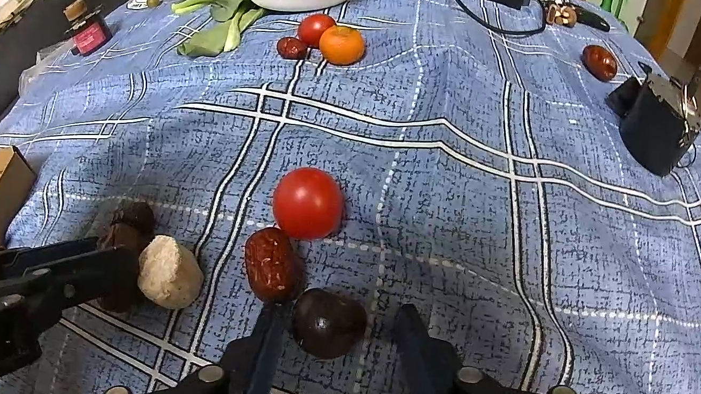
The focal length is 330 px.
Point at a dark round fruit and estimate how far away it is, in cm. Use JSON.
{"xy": [330, 322], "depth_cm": 11.0}
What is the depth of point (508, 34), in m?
0.231
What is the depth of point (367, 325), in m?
0.126
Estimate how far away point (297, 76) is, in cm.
21.1
